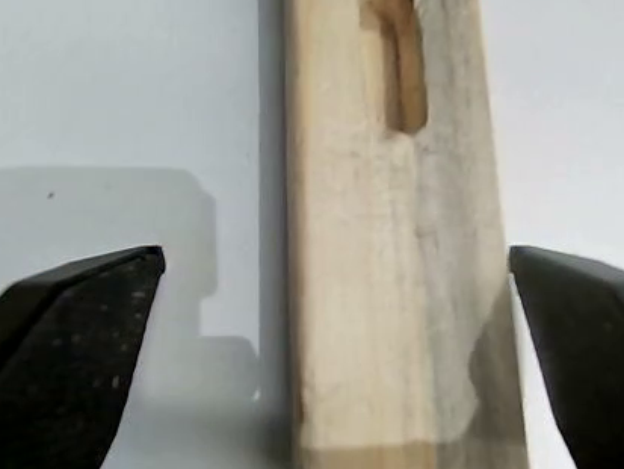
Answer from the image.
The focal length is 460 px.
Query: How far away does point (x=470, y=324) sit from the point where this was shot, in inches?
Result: approx. 3.4 inches
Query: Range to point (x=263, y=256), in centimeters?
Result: approx. 11.3 centimeters
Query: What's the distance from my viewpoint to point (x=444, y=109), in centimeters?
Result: approx. 10.1 centimeters
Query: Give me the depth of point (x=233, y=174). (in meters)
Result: approx. 0.117 meters
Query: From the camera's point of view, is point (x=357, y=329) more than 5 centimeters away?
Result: yes
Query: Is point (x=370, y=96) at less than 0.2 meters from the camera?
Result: yes
